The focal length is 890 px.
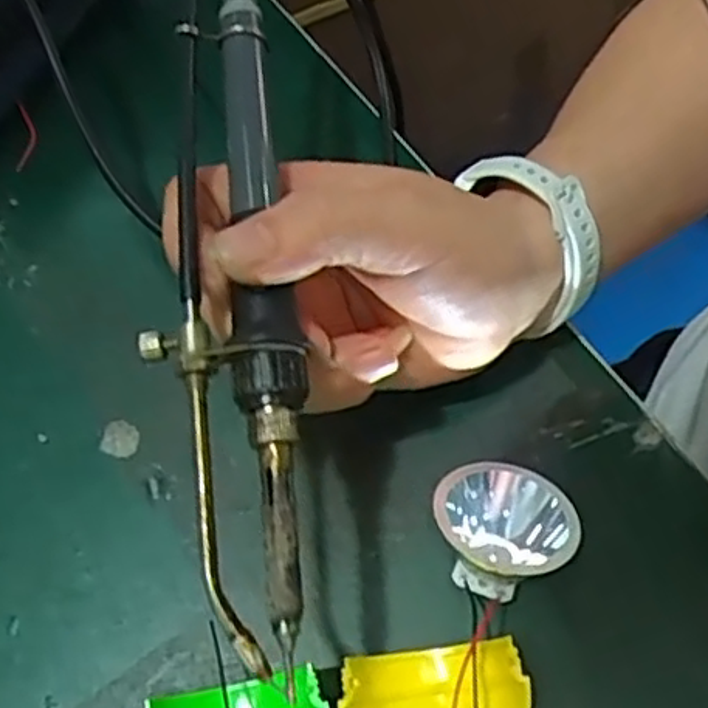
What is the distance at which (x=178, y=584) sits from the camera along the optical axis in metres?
0.300

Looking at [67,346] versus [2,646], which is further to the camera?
[67,346]

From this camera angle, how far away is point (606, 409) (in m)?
0.312

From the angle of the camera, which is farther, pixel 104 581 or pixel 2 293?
pixel 2 293

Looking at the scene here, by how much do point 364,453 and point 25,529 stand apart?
0.392ft

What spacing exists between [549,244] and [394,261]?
0.220 ft

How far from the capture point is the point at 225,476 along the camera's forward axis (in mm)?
319

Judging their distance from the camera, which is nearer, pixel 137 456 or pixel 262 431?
pixel 262 431

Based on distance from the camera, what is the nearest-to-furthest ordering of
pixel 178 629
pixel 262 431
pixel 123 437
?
pixel 262 431
pixel 178 629
pixel 123 437

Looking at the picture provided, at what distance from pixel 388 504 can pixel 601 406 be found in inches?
3.26

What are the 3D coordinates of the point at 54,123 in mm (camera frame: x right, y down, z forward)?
(-129, -100, 384)

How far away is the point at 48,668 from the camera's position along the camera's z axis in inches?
11.48

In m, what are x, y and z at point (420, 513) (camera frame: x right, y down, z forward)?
(0.023, 0.054, 0.304)

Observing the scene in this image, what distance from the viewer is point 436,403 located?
1.041 feet

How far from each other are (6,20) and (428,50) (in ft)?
1.642

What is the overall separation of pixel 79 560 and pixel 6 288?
116 millimetres

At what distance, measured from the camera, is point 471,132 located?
0.939 m

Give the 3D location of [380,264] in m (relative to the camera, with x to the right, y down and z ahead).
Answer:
(0.007, -0.024, 0.239)

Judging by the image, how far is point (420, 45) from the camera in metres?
0.782

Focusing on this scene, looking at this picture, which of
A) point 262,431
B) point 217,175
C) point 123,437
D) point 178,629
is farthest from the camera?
point 123,437

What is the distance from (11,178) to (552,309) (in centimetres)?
23.0

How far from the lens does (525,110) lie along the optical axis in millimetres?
961

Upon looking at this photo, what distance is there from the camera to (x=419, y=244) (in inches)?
9.42
